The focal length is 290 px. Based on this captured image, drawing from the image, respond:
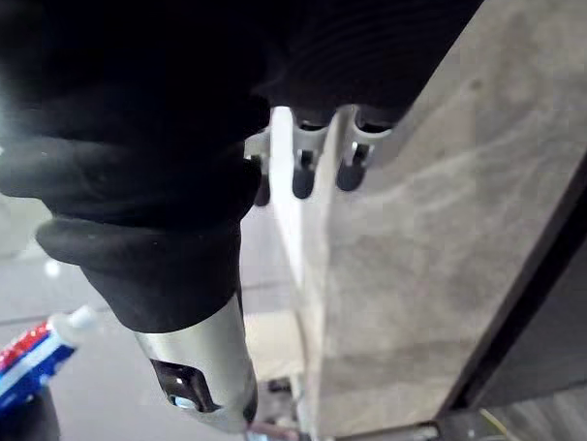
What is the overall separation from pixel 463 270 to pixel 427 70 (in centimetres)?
20.1

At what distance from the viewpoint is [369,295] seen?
226 millimetres

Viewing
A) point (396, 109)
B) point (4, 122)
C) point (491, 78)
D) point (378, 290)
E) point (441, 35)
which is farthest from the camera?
point (378, 290)

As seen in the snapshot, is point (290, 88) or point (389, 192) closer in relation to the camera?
point (290, 88)

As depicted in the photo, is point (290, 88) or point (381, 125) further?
point (381, 125)

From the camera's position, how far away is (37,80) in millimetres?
37

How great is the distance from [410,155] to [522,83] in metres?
0.064

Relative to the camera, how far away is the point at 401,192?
7.09 inches

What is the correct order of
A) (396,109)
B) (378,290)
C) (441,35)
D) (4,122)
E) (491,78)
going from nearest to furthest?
(4,122), (441,35), (396,109), (491,78), (378,290)

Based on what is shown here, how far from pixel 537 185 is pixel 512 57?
0.092 m

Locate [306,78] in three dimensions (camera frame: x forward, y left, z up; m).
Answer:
(0.069, -0.003, 0.033)

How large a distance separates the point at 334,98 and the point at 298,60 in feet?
0.054

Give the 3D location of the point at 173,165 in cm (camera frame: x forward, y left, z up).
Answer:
(5.0, 2.1, 1.0)

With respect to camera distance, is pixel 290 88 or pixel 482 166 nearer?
pixel 290 88

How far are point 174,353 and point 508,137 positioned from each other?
20.0cm

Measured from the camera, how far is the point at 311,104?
0.079 metres

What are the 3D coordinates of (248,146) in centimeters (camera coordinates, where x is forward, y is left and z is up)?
(12.0, 1.9, 3.0)

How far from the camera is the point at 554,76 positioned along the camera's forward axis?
0.158 metres

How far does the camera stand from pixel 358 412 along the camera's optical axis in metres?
0.347

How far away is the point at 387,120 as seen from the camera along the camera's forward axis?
0.096m

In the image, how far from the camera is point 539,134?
0.176m

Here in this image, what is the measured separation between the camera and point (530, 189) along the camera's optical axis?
198 millimetres

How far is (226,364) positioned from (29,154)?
0.228 ft
